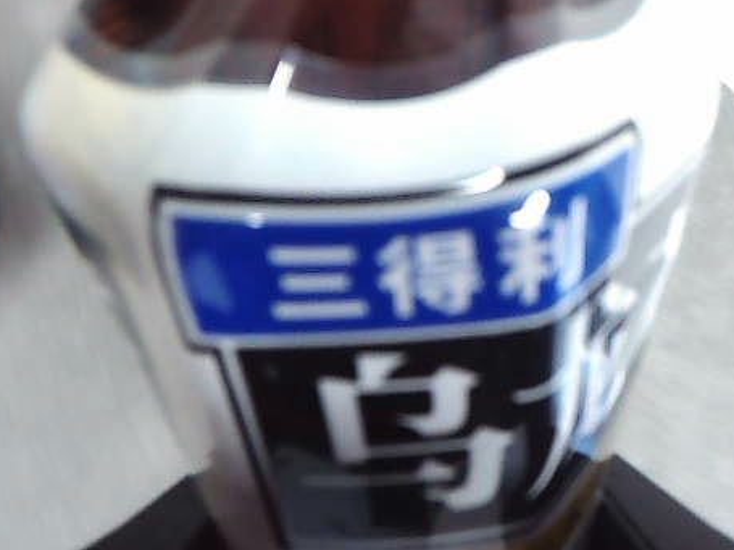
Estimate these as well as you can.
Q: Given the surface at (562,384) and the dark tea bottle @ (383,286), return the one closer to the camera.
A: The dark tea bottle @ (383,286) is nearer the lens.
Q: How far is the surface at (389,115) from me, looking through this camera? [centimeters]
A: The camera is 10.0 centimeters from the surface at (389,115).
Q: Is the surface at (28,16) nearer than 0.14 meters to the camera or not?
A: no
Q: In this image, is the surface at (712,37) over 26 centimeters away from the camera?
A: yes
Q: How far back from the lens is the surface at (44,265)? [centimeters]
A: It's 29.0 centimeters away.
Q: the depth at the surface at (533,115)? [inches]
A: That's 8.5 inches.
